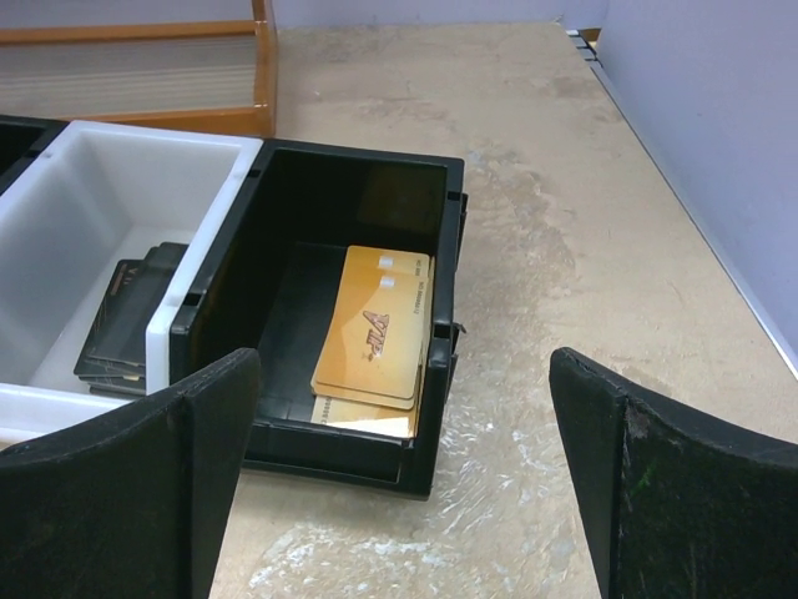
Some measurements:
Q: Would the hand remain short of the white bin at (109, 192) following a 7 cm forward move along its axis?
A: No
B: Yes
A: B
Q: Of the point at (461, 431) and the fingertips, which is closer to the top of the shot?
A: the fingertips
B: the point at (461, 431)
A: A
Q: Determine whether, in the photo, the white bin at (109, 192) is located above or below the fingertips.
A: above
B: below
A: A
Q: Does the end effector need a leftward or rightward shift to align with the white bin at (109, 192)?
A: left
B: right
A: A
